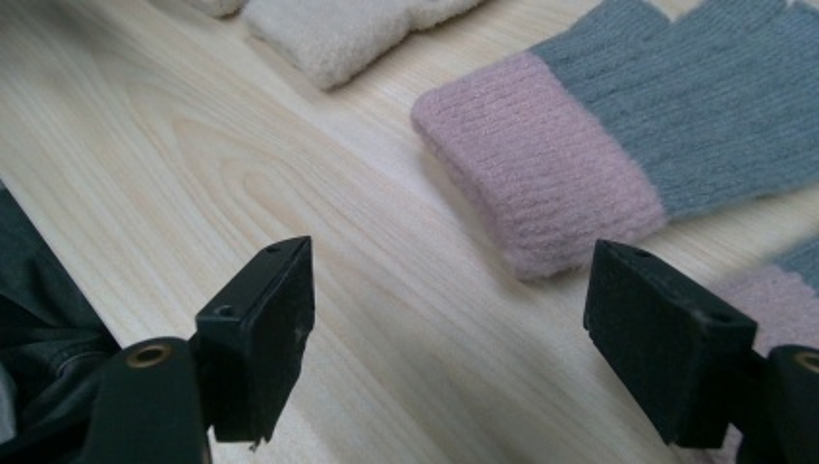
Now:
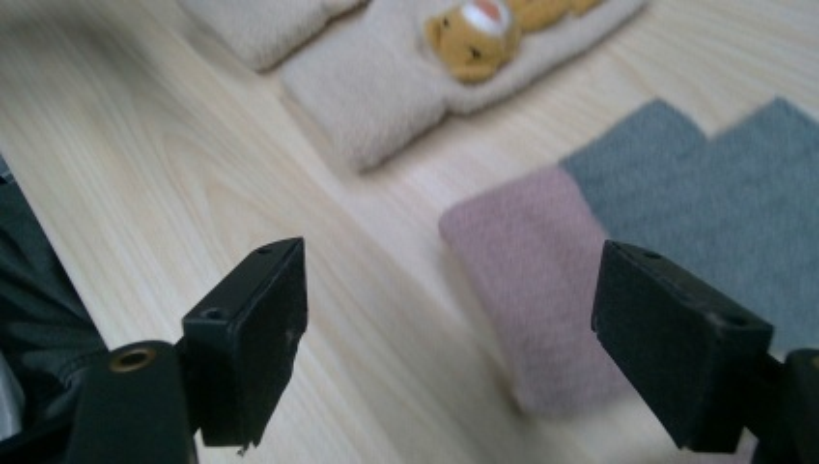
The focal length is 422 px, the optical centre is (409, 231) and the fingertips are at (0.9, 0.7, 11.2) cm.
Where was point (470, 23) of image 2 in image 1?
out of view
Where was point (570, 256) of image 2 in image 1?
[546, 123]
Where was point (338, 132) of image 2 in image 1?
[304, 47]
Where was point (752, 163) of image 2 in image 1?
[716, 33]
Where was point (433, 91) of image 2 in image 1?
[396, 4]
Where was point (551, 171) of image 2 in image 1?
[518, 55]
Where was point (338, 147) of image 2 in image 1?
[305, 64]
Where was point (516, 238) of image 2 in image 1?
[489, 113]
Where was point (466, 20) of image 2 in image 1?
out of view
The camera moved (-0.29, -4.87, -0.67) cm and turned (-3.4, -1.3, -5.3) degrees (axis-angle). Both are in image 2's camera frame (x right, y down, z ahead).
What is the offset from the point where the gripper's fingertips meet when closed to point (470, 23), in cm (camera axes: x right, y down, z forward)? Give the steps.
In image 1: out of view, so can't triangulate
Depth ≈ 18.1 cm
Right of the camera = (x - centre x) * depth / focal length = (470 - 409) * 18.1 / 422 = 2.6 cm
Down from the camera = (y - centre y) * depth / focal length = (23 - 231) * 18.1 / 422 = -8.9 cm
From the fingertips = (right, down, depth) - fingertips = (2.6, -8.9, 18.1) - (0.9, 0.7, 11.2) = (1.7, -9.6, 6.9) cm
Would closing now pinch that exact spot? no
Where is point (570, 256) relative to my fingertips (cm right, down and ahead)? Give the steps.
In image 1: (546, 123)
Lens distortion: small
Corrected for the turn = (546, 123) rotated by (3.4, 1.3, 5.3) degrees = (570, 109)
Shift in y = 109 - 256 = -147 px
Pixels from centre = 109 - 231 = -122 px
Depth = (focal length * move down - pixels from centre * move ahead) / shift = (422 * (-4.87) - (-122) * (-0.67)) / (-147) = (-2055.14 - 81.74) / (-147) = -2136.88 / (-147) = 14.5 cm
Right of the camera = (x - centre x) * depth / focal length = (570 - 409) * 14.5 / 422 = 5.5 cm
Down from the camera = (y - centre y) * depth / focal length = (256 - 231) * 14.5 / 422 = 0.9 cm
From the fingertips = (right, down, depth) - fingertips = (5.5, 0.9, 14.5) - (0.9, 0.7, 11.2) = (4.6, 0.2, 3.3) cm
Would closing now pinch that exact spot? no
